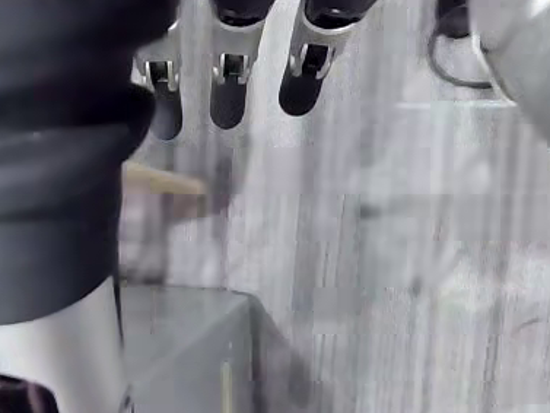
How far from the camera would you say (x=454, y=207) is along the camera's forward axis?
0.59 m

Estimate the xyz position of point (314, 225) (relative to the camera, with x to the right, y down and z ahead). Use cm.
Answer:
(5.2, 2.5, 62.4)

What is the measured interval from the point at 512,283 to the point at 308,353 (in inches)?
10.49

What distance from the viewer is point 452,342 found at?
598mm

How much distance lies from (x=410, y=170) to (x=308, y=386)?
323 millimetres

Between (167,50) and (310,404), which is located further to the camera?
(310,404)

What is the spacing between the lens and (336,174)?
614 mm

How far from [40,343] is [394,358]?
60.9cm

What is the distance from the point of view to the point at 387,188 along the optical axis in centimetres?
60.3

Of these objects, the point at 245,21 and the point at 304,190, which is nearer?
the point at 245,21

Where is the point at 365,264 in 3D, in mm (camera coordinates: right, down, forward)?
(117, 76, 614)

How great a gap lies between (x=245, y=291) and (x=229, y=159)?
19.3 centimetres

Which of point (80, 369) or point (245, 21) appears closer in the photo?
point (80, 369)

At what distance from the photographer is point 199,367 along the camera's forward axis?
16.41 inches

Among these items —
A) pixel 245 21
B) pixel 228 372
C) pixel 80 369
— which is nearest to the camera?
pixel 80 369

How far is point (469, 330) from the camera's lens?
595 mm

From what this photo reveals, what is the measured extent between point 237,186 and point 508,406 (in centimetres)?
43.2

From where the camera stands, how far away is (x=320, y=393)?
2.069ft

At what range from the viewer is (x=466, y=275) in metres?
0.59

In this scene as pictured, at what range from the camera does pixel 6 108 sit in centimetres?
4.2

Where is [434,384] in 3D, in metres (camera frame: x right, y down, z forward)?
(0.197, 0.224, 0.605)

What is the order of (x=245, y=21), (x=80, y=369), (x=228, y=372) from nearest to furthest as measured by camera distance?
(x=80, y=369), (x=245, y=21), (x=228, y=372)
